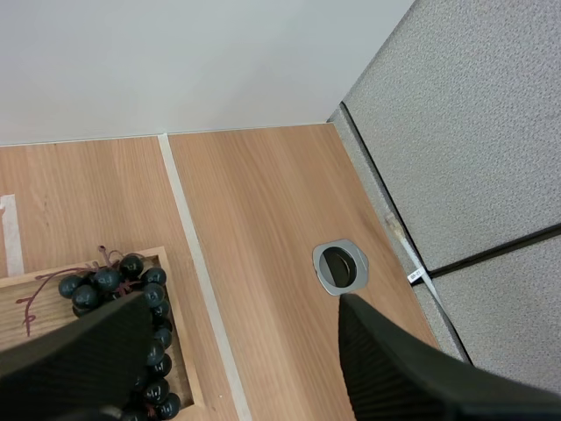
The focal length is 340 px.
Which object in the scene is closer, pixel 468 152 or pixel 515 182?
pixel 515 182

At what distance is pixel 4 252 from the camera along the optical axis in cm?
31.8

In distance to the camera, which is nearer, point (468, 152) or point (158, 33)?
point (158, 33)

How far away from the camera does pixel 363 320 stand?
3.56 inches

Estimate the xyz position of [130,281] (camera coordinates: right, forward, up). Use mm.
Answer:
(-142, 315, -63)

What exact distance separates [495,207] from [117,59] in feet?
1.324

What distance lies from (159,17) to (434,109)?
30.4cm

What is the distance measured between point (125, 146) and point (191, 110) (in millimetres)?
90

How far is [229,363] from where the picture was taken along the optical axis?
34.7 centimetres

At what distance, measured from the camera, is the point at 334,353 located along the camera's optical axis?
15.42 inches

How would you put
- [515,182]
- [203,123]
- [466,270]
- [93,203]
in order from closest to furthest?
1. [515,182]
2. [93,203]
3. [466,270]
4. [203,123]

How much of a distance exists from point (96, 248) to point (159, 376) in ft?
0.492

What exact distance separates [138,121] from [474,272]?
1.410ft

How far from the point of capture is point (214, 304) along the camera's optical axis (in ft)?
1.203

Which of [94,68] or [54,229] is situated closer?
[94,68]

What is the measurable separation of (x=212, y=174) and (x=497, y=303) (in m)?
0.367

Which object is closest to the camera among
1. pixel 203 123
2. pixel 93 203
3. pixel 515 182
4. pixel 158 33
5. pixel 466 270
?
pixel 158 33

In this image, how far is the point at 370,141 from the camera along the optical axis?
49.4 cm

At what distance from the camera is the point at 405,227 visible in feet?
1.563

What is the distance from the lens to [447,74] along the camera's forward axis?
0.368m

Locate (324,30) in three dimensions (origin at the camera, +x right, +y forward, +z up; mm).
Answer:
(46, 369, 201)

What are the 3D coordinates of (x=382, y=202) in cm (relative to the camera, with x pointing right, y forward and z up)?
(14.5, 49.4, 1.7)

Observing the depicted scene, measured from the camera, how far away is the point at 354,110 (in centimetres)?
50.9
